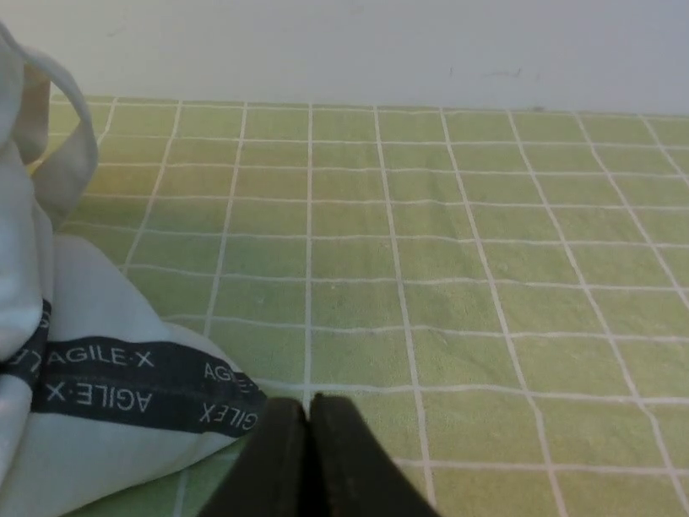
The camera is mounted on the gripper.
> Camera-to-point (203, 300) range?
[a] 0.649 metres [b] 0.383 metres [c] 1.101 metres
[b] 0.383 metres
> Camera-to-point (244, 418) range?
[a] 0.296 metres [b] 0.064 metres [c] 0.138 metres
[a] 0.296 metres
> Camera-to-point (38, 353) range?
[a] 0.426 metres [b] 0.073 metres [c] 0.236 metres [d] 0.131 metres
[c] 0.236 metres
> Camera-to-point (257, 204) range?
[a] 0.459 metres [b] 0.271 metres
[a] 0.459 metres
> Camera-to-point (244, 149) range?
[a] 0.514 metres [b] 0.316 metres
[a] 0.514 metres
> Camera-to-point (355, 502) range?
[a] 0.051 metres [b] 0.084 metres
[b] 0.084 metres
